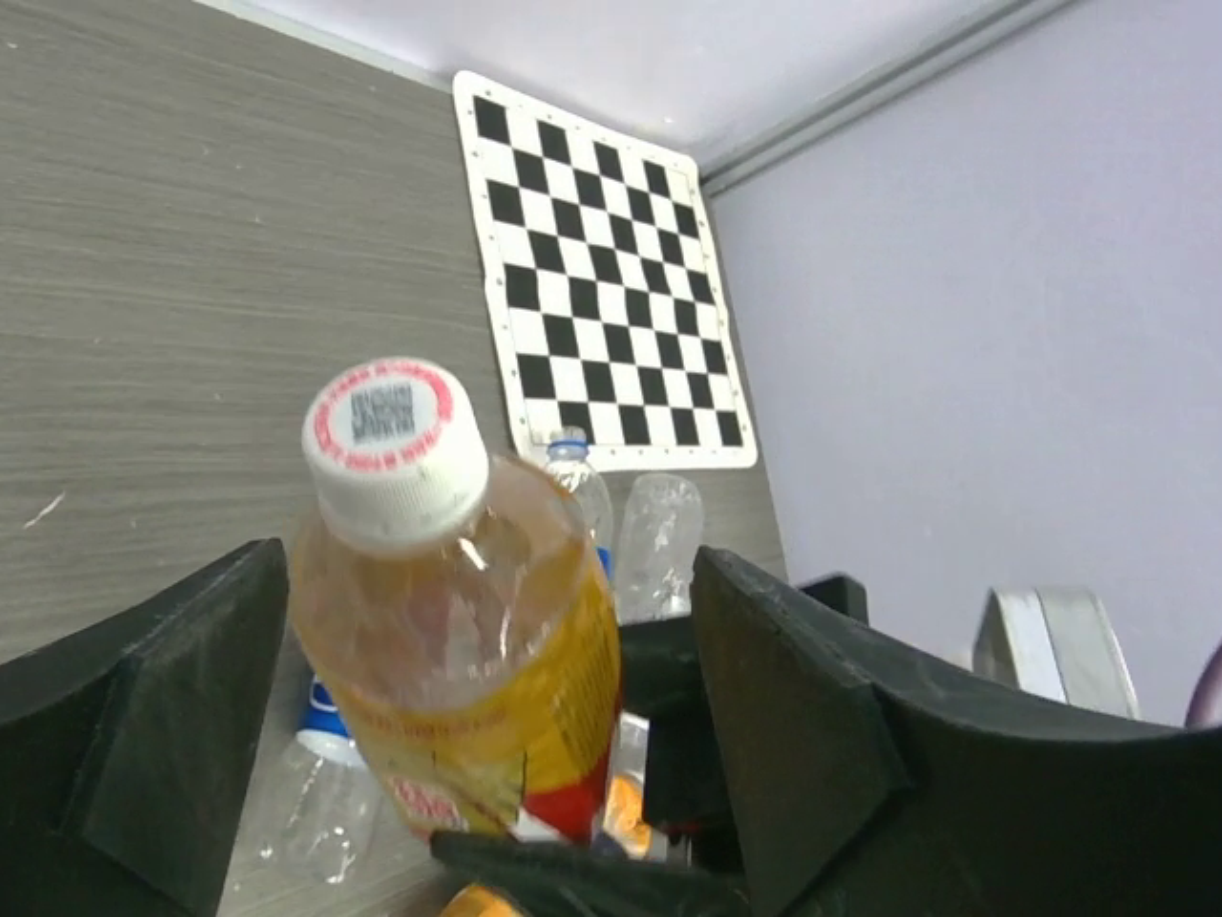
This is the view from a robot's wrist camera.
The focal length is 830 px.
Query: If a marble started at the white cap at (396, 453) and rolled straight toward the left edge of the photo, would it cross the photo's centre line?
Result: No
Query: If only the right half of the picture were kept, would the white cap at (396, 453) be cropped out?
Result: Yes
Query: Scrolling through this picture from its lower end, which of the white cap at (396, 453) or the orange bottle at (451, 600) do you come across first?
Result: The orange bottle
